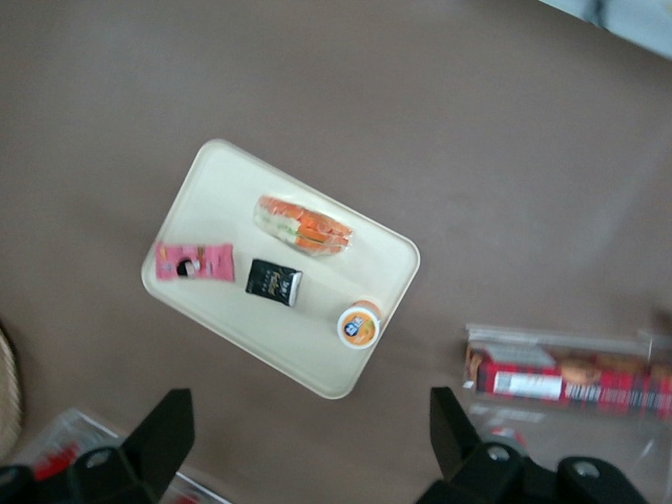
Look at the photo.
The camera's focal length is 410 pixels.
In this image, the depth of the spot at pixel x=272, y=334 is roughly 0.624 meters.
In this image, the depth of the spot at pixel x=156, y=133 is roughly 0.648 meters.
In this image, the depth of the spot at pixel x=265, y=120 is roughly 0.621 meters.
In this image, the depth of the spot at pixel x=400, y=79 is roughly 0.589 meters.
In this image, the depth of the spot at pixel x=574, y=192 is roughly 0.556 meters.
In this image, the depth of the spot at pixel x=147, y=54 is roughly 0.648 meters.
